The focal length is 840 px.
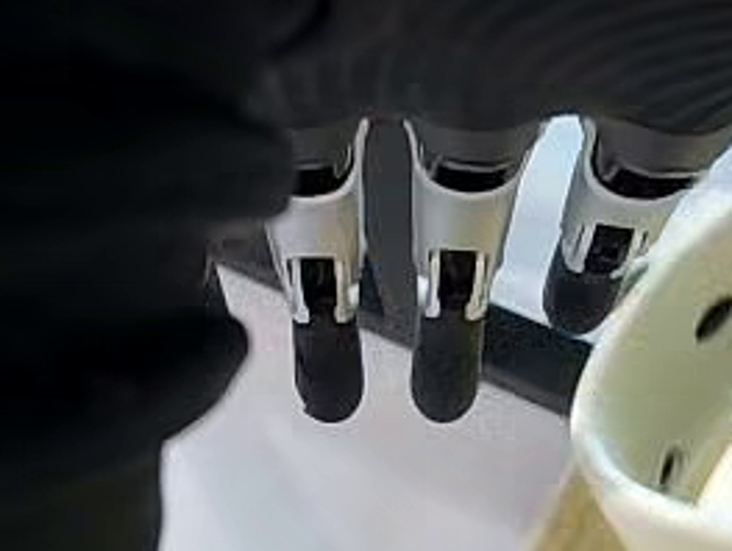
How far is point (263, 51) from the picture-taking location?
0.05 metres

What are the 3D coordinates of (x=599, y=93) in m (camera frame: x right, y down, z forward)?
(0.021, -0.016, 0.079)

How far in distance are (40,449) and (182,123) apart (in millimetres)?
21

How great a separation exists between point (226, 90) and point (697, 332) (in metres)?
0.13

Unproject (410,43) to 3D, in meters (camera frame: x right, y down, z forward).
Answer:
(0.004, -0.017, 0.069)

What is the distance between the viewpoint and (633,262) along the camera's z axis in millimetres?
131

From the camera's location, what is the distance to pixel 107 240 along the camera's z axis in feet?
0.16

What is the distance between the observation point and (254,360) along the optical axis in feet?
1.13

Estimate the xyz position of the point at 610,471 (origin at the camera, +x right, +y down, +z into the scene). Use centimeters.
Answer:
(4.7, 3.8, 15.6)

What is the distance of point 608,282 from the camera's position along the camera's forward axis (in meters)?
0.14

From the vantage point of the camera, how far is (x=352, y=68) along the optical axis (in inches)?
2.69

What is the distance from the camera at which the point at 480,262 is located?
12.9 cm

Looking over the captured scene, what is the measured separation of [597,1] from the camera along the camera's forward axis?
0.07 meters

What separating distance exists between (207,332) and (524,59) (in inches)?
1.36

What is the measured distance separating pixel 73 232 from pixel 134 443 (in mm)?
15

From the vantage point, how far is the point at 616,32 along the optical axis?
6.9 centimetres

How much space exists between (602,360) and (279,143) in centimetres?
11.0
